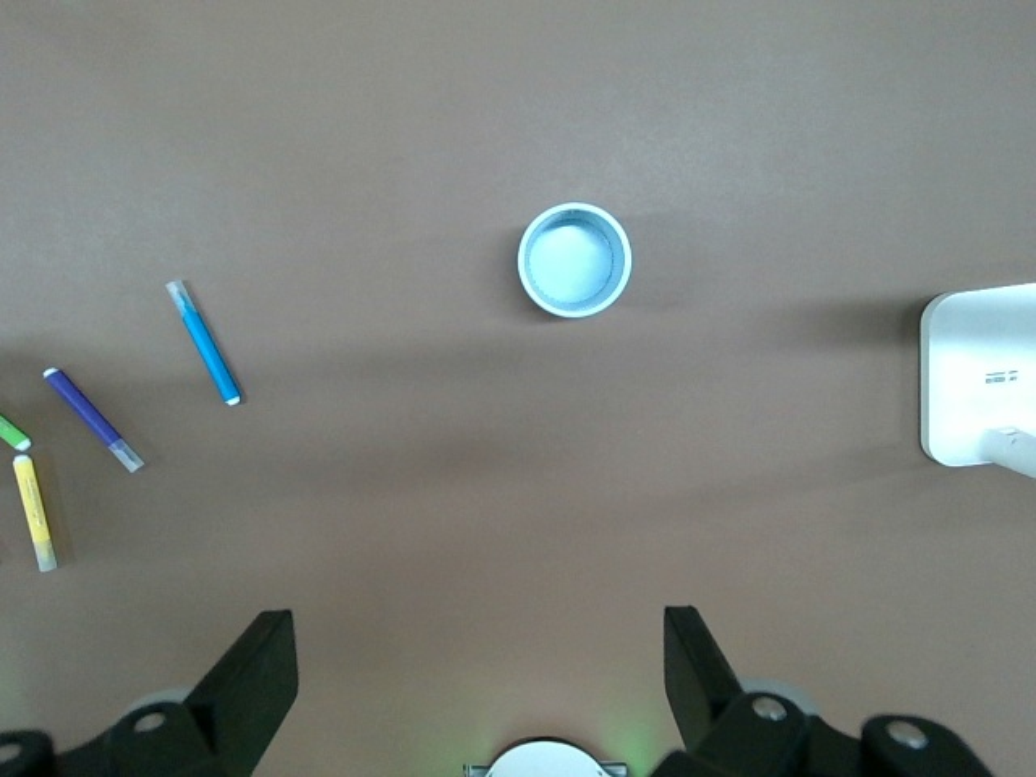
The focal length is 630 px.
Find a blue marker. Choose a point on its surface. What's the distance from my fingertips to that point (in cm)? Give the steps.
Where the fingertips would meet: at (480, 619), depth ≈ 16.4 cm
Blue marker: at (191, 319), depth ≈ 60.9 cm
Ahead = object depth − fingertip depth = 60.9 − 16.4 = 44.5 cm
Right of the fingertips ≈ -31.2 cm
Down from the fingertips ≈ -13.0 cm
Distance = √(ahead² + right² + down²) = √(44.5² + (-31.2)² + (-13.0)²) = 55.9 cm
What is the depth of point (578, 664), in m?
0.688
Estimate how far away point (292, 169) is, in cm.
58.3
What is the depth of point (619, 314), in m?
0.600
